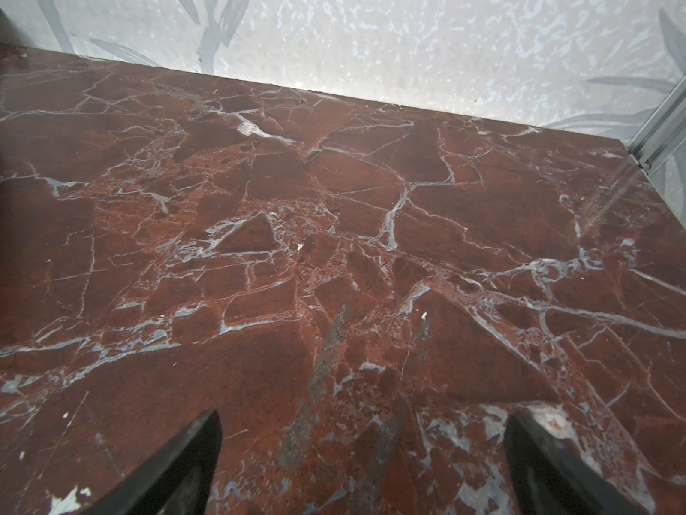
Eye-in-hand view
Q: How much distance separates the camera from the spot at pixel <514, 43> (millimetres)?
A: 329 millimetres
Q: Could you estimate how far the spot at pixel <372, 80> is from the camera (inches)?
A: 15.2 inches
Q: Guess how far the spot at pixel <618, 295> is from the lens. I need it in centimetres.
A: 20.4 centimetres
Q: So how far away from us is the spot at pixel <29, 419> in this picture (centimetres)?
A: 15.1 centimetres
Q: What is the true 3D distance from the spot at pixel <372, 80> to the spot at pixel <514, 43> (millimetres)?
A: 172 millimetres
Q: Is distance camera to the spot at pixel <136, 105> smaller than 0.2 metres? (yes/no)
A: no
